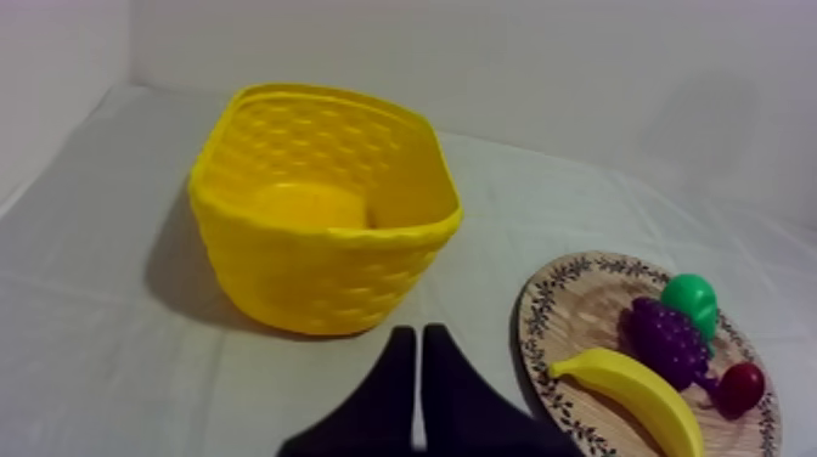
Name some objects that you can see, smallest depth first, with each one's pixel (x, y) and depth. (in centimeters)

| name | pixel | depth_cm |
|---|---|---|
| yellow toy banana | [617, 376] | 34.4 |
| red toy fruit | [742, 385] | 35.0 |
| purple toy grapes | [663, 338] | 37.1 |
| green toy pepper | [689, 294] | 41.9 |
| round wooden plate | [573, 304] | 44.8 |
| yellow plastic basket | [316, 210] | 47.5 |

